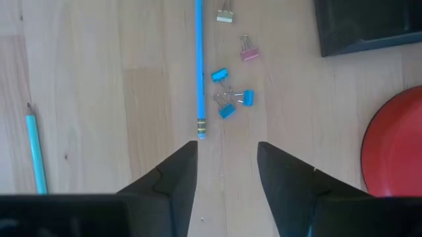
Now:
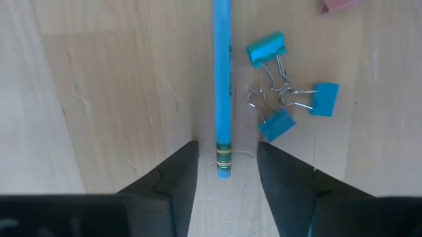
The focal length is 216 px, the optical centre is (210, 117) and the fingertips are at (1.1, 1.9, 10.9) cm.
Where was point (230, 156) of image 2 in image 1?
[205, 126]
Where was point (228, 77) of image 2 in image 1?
[202, 85]
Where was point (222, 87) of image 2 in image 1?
[199, 90]
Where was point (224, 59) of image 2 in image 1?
[200, 78]
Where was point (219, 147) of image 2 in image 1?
[199, 120]
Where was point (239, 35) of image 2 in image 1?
[207, 68]
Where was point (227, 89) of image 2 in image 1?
[201, 91]
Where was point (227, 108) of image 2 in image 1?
[202, 101]
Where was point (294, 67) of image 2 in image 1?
[233, 83]
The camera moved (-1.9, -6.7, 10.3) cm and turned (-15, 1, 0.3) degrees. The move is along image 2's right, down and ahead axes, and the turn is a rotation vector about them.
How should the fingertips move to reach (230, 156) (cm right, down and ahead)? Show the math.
In image 1: (205, 126)
Lens distortion: small
Corrected for the turn = (205, 126) rotated by (15, -1, -0.3) degrees = (201, 69)
Parallax in y = 69 - 156 = -87 px
Pixels from centre = 69 - 117 = -48 px
Depth = (focal length × move down - pixels from centre × move ahead) / parallax = (216 × (-6.7) - (-48) × 10.3) / (-87) = (-1447.2 - (-494.4)) / (-87) = -952.8 / (-87) = 11.0 cm
Right of the camera = (x - centre x) × depth / focal length = (230 - 210) × 11.0 / 216 = 1.0 cm
Down from the camera = (y - centre y) × depth / focal length = (156 - 117) × 11.0 / 216 = 2.0 cm
From the fingertips = (right, down, depth) - fingertips = (1.0, 2.0, 11.0) - (1.1, 1.9, 10.9) = (-0.1, 0.1, 0.1) cm
Between the fingers? yes
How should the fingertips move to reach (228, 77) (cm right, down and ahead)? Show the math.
In image 1: (202, 85)
Lens distortion: small
Corrected for the turn = (202, 85) rotated by (15, -1, -0.3) degrees = (197, 23)
Parallax in y = 23 - 77 = -54 px
Pixels from centre = 23 - 117 = -94 px
Depth = (focal length × move down - pixels from centre × move ahead) / parallax = (216 × (-6.7) - (-94) × 10.3) / (-54) = (-1447.2 - (-968.2)) / (-54) = -479 / (-54) = 8.9 cm
Right of the camera = (x - centre x) × depth / focal length = (228 - 210) × 8.9 / 216 = 0.7 cm
Down from the camera = (y - centre y) × depth / focal length = (77 - 117) × 8.9 / 216 = -1.6 cm
From the fingertips = (right, down, depth) - fingertips = (0.7, -1.6, 8.9) - (1.1, 1.9, 10.9) = (-0.4, -3.5, -2.0) cm
Between the fingers? no
